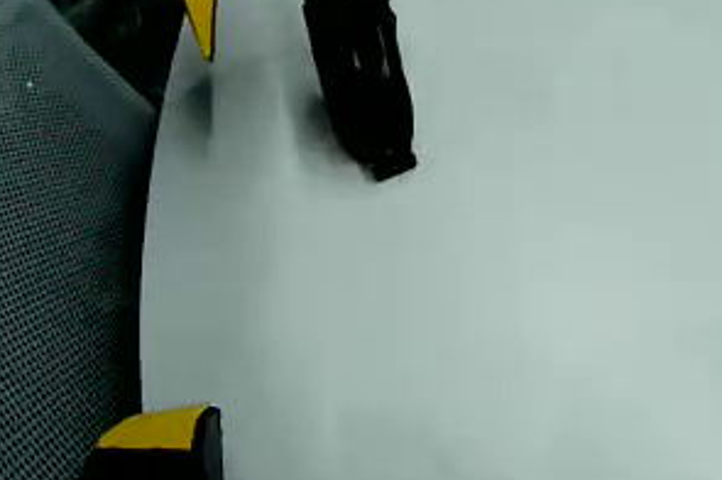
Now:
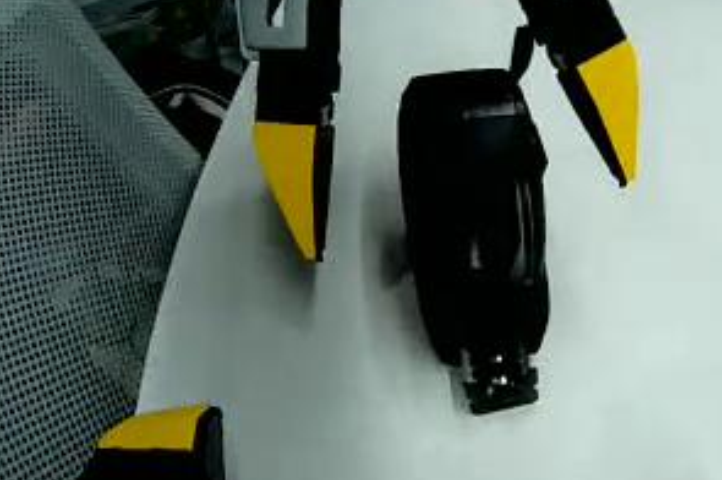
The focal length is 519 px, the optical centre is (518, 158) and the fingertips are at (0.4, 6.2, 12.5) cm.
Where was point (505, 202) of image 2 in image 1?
[372, 36]
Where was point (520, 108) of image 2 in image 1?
out of view
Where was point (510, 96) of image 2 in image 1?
out of view
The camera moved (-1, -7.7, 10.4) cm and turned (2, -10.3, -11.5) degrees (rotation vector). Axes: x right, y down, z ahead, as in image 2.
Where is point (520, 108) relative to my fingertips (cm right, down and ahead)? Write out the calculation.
Same point in image 1: out of view, so can't triangulate
Depth by eye ~ 16.1 cm
Right of the camera = (x - centre x) * depth / focal length = (520 - 518) * 16.1 / 519 = 0.1 cm
Down from the camera = (y - centre y) * depth / focal length = (108 - 158) * 16.1 / 519 = -1.6 cm
Offset = (right, down, depth) - fingertips = (0.1, -1.6, 16.1) - (0.4, 6.2, 12.5) = (-0.3, -7.8, 3.6) cm
Is that point where the fingertips would close? no
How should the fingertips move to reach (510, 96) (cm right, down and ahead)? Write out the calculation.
Same point in image 1: out of view, so can't triangulate
Depth by eye ~ 16.6 cm
Right of the camera = (x - centre x) * depth / focal length = (510 - 518) * 16.6 / 519 = -0.3 cm
Down from the camera = (y - centre y) * depth / focal length = (96 - 158) * 16.6 / 519 = -2.0 cm
Offset = (right, down, depth) - fingertips = (-0.3, -2.0, 16.6) - (0.4, 6.2, 12.5) = (-0.7, -8.2, 4.1) cm
Is that point where the fingertips would close? no
